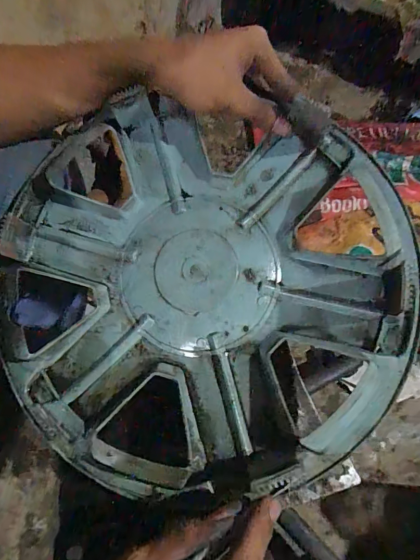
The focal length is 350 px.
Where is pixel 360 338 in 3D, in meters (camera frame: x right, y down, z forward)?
(0.121, 0.046, 0.293)

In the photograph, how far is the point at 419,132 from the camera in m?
1.182

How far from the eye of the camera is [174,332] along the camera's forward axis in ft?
1.028

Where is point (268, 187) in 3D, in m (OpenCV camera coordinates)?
(0.055, -0.089, 0.331)

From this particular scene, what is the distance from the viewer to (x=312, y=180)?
1.055 feet

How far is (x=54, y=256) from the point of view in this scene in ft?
1.069

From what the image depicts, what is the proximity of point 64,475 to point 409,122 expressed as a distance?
142.5 centimetres

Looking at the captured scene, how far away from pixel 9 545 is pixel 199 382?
547 mm

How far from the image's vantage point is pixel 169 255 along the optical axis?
0.324 metres

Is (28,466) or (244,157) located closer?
(244,157)

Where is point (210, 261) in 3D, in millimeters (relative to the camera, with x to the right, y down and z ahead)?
(-1, -18, 320)

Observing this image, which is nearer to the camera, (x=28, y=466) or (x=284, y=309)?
(x=284, y=309)

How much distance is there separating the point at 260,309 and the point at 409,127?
1243 mm

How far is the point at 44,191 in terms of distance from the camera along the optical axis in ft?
1.084

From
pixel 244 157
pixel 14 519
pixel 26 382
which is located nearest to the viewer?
pixel 26 382

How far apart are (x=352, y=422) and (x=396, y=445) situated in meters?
0.587

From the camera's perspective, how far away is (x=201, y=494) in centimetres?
27.0

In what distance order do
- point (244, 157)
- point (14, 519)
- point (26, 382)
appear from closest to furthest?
point (26, 382), point (244, 157), point (14, 519)

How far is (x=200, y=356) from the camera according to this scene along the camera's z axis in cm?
31.0

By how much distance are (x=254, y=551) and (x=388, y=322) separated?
0.184 meters

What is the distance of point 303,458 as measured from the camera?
0.268m

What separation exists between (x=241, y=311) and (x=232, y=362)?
44mm

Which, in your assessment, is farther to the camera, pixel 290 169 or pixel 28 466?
pixel 28 466
